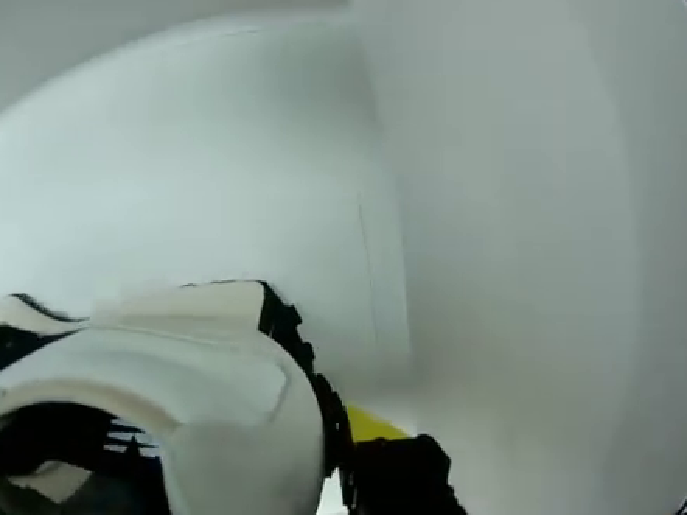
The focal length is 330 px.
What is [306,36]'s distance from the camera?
142 millimetres

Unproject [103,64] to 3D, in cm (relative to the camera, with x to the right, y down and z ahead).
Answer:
(-13.1, -11.8, 12.6)

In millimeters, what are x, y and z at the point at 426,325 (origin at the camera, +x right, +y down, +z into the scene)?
(37, 29, 138)

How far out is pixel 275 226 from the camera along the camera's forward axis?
14.2 cm

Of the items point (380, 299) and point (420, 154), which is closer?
point (420, 154)

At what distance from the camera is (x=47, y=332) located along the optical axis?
0.398ft

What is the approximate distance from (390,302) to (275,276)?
2.12 inches

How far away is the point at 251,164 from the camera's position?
0.14 m

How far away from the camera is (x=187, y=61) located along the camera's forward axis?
13.4cm

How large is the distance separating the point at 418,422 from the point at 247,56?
0.20 m

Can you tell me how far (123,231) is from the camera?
0.13 metres

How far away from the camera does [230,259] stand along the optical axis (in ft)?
0.46

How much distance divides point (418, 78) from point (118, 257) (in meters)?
0.15

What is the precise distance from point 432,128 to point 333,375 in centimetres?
11.6

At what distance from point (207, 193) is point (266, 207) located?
0.03 metres

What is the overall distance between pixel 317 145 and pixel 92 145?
11.9cm

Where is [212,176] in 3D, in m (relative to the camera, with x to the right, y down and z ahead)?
(-0.059, -0.038, 0.138)

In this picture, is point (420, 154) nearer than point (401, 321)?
Yes

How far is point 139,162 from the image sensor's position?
0.13 metres

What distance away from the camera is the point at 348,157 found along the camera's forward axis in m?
0.15

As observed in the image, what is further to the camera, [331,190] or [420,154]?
[331,190]
